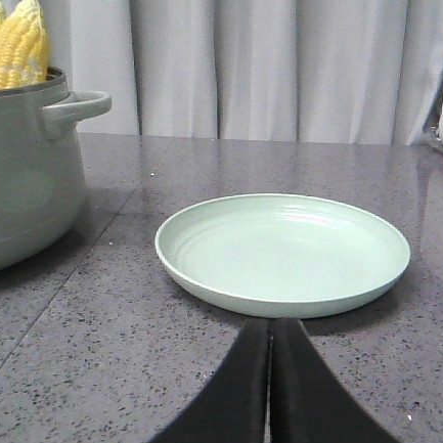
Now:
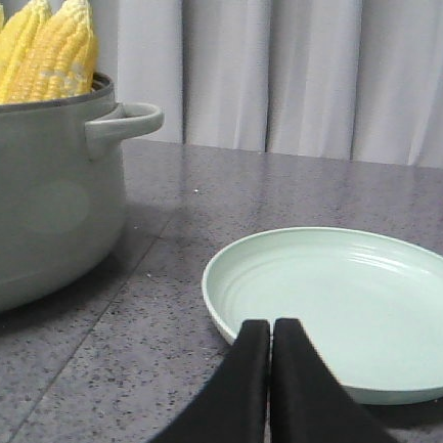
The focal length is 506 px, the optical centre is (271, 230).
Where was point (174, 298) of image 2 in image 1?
[133, 259]
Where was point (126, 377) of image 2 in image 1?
[94, 317]
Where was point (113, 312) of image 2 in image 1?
[80, 272]
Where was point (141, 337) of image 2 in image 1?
[106, 289]
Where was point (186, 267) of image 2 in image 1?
[144, 235]
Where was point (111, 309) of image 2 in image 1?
[78, 270]
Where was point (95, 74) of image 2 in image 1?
[49, 67]
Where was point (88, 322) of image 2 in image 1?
[59, 281]
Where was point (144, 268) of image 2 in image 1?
[106, 238]
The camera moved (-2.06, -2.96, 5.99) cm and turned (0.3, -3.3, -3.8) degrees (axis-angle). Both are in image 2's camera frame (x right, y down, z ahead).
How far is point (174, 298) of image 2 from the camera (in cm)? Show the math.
In image 1: (133, 259)
Lens distortion: small
With the camera's turn undone = (133, 259) rotated by (-0.3, 3.3, 3.8) degrees = (162, 253)
Disparity in y = 253 - 298 = -45 px
Pixels from centre = 253 - 230 = 23 px
Depth = (focal length · move down - pixels from centre · move ahead) / disparity = (506 · (-2.96) - 23 · 5.99) / (-45) = (-1497.76 - 137.77) / (-45) = -1635.53 / (-45) = 36.3 cm
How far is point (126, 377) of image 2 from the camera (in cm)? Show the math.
In image 1: (94, 317)
Lens distortion: small
With the camera's turn undone = (94, 317) rotated by (-0.3, 3.3, 3.8) degrees = (121, 307)
Disparity in y = 307 - 377 = -70 px
Pixels from centre = 307 - 230 = 77 px
Depth = (focal length · move down - pixels from centre · move ahead) / disparity = (506 · (-2.96) - 77 · 5.99) / (-70) = (-1497.76 - 461.23) / (-70) = -1958.99 / (-70) = 28.0 cm
